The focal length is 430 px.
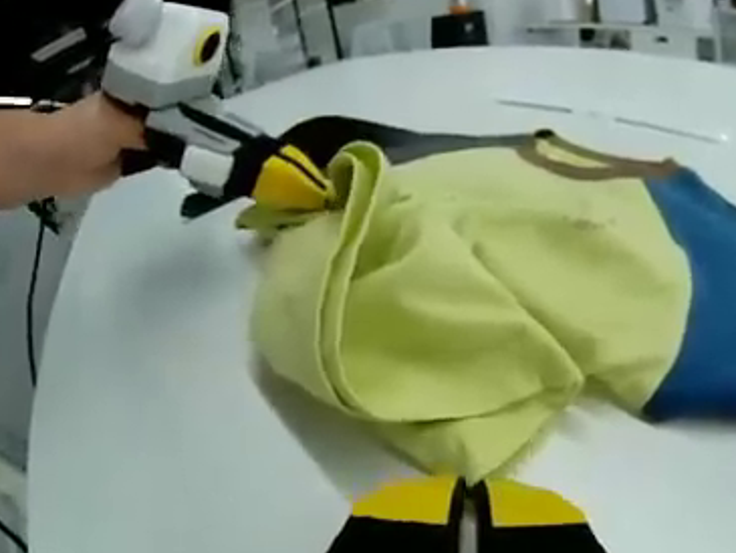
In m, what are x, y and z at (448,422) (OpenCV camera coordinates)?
(0.024, 0.045, 0.125)

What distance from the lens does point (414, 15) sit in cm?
296.4

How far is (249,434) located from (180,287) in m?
0.163

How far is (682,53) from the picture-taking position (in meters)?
1.506

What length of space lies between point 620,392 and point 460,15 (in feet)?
9.492

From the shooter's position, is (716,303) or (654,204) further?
(654,204)

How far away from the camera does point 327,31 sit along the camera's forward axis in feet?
18.053

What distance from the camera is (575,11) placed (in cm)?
201.8

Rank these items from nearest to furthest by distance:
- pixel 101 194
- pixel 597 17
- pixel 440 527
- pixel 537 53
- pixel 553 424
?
pixel 440 527 → pixel 553 424 → pixel 101 194 → pixel 537 53 → pixel 597 17

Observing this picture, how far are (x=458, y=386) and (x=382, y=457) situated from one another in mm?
37

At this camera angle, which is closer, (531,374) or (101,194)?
(531,374)

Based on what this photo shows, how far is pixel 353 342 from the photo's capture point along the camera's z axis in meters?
0.139

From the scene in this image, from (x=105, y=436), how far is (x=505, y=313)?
0.200 m

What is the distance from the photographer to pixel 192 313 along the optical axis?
251 millimetres

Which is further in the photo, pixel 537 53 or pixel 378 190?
pixel 537 53

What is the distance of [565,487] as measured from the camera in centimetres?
10.6

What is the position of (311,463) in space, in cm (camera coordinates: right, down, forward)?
(-2.2, 6.5, 14.1)

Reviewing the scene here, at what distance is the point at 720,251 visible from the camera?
0.158 m

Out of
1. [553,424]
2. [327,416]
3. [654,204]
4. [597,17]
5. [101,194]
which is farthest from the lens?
[597,17]

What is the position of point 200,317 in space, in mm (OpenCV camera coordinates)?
(-102, 24, 245)

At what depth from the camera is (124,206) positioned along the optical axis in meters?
0.573

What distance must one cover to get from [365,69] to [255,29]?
5088 mm

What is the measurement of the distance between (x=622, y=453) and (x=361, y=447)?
0.088 metres
